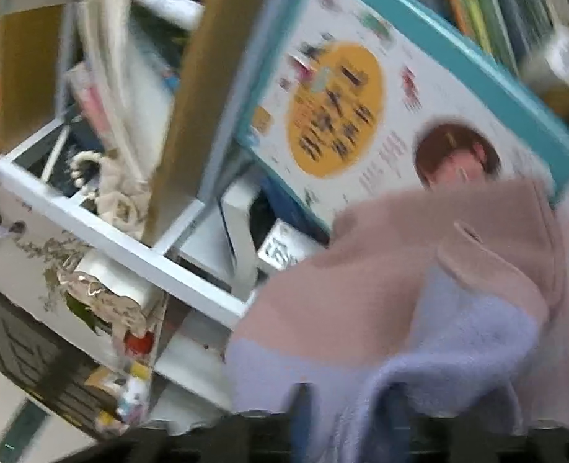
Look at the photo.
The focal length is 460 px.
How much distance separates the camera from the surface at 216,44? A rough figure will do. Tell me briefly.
About 423 millimeters from the camera.
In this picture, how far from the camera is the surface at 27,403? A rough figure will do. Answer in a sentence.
That's 2457 millimeters.
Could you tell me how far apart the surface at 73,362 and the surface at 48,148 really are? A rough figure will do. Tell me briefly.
About 1481 millimeters apart.
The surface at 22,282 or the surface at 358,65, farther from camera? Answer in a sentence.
It would be the surface at 22,282.
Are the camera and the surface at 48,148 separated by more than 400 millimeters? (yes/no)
yes
